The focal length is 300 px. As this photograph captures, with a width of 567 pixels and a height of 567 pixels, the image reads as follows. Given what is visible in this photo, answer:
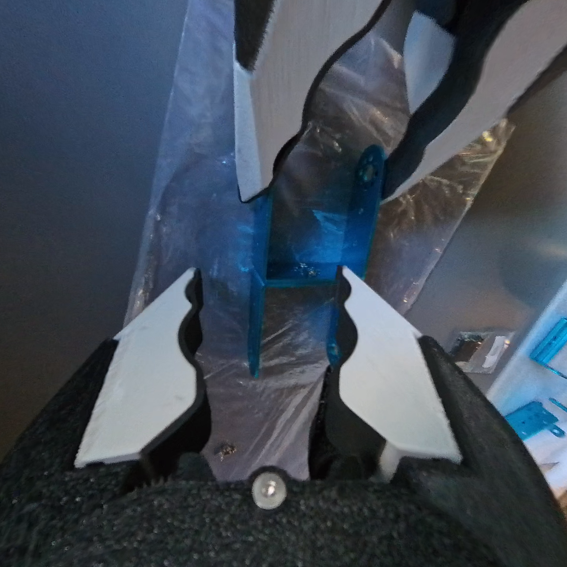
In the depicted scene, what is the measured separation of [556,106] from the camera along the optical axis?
18.1 cm

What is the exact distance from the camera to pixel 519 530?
49 mm

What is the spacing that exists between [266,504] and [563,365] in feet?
1.172

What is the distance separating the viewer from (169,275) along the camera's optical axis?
0.157 m

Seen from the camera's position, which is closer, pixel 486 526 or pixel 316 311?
pixel 486 526

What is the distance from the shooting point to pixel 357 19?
0.248 ft

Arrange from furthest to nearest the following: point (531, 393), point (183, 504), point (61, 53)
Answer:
point (531, 393) > point (61, 53) > point (183, 504)

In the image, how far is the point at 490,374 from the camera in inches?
10.62

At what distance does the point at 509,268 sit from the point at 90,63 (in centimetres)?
26.9

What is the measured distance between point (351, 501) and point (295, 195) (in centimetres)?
13.8

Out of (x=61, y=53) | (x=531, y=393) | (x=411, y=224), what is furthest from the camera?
(x=531, y=393)

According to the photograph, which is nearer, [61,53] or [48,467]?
[48,467]

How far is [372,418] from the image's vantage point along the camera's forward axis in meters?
0.066

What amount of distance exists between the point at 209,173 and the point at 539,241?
229 mm

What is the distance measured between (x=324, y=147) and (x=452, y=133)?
59mm

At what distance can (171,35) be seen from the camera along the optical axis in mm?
121

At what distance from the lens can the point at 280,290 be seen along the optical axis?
17.9cm

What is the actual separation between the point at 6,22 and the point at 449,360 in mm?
184

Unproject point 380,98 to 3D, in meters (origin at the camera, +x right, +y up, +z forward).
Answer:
(0.046, 0.089, 0.152)

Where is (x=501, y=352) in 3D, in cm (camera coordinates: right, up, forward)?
(18.4, -6.0, 26.0)

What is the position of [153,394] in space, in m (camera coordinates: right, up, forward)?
(-0.032, -0.027, 0.071)

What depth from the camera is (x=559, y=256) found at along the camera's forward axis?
232mm

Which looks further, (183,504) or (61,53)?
(61,53)
